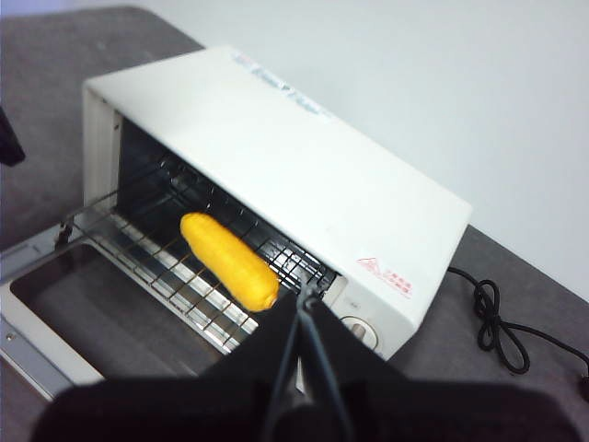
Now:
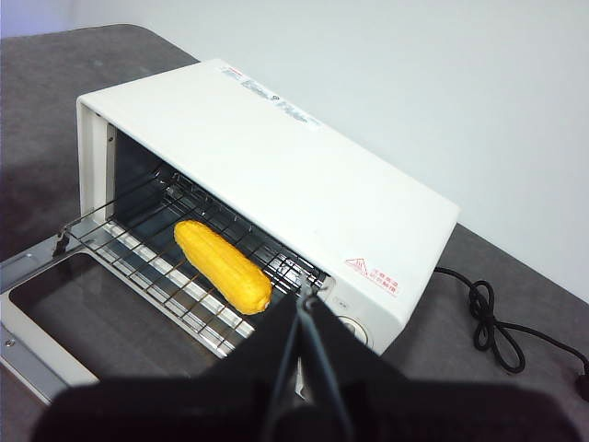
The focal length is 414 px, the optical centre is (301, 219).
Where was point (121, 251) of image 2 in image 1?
[125, 243]
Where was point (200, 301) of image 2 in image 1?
[205, 297]
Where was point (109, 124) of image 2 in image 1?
[115, 111]
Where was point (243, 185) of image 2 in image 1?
[254, 180]
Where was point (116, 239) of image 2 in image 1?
[120, 231]
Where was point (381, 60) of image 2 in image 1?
[392, 51]
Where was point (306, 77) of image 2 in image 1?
[313, 67]
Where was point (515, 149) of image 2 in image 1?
[526, 147]
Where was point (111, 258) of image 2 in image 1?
[115, 250]
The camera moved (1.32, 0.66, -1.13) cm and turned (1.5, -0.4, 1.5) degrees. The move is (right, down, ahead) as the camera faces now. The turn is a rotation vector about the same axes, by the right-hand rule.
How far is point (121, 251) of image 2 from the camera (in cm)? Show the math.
Match in image 1: (125, 243)
Lens distortion: small
Corrected for the turn = (125, 243) rotated by (-1.5, 0.4, -1.5) degrees = (129, 258)
Parallax in x = 129 - 121 = 8 px, too small to triangulate
Estimated depth ≈ 49.1 cm
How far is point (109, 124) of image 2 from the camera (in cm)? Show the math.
Match in image 1: (115, 111)
Lens distortion: small
Corrected for the turn = (115, 111) rotated by (-1.5, 0.4, -1.5) degrees = (117, 128)
Parallax in x = 117 - 109 = 8 px, too small to triangulate
Estimated depth ≈ 40.4 cm
